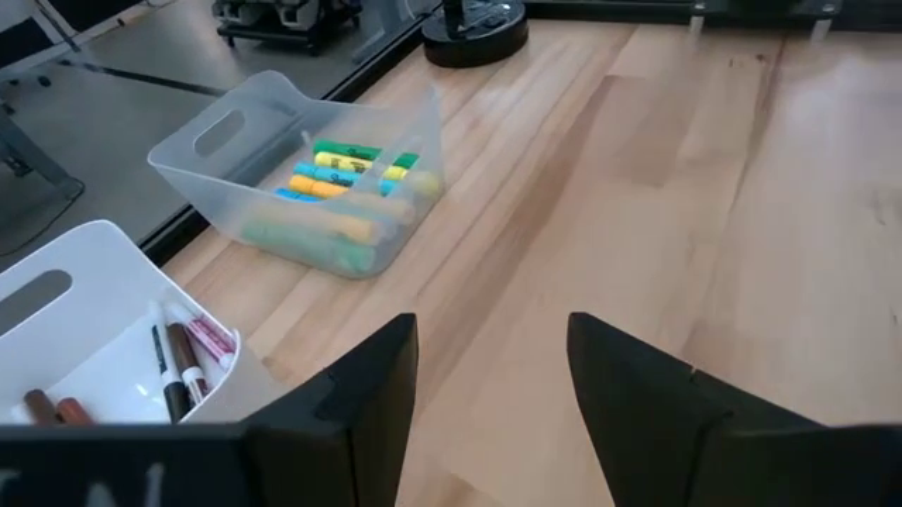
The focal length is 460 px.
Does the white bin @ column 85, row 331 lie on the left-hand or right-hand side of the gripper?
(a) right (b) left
b
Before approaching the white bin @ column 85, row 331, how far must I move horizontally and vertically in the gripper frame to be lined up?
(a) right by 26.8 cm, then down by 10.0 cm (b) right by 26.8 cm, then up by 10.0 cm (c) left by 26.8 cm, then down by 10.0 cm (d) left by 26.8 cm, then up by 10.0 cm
c
